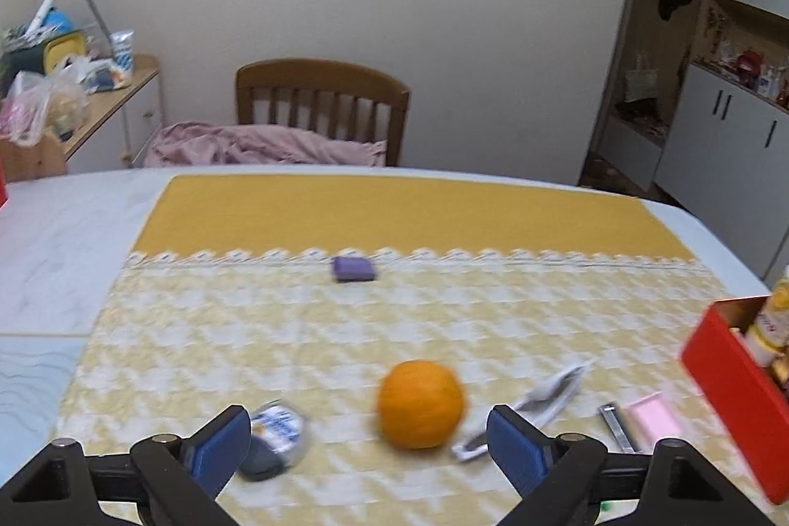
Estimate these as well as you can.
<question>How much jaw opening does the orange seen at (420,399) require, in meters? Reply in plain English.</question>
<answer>The physical width of the orange seen at (420,399) comes out to 0.051 meters.</answer>
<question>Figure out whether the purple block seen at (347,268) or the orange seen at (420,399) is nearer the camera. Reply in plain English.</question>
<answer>Looking at the orange seen at (420,399) and the purple block seen at (347,268), the camera sits closer to the orange.</answer>
